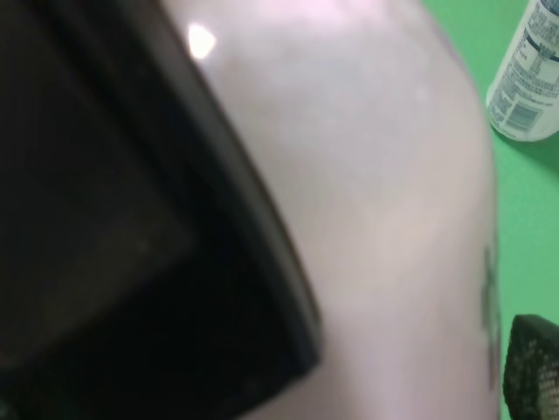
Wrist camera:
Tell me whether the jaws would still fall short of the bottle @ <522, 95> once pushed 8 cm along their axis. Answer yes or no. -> yes
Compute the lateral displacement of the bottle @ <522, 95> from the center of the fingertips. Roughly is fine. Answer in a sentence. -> The sideways correction needed to align the end effector with the bottle @ <522, 95> is 13 cm right.
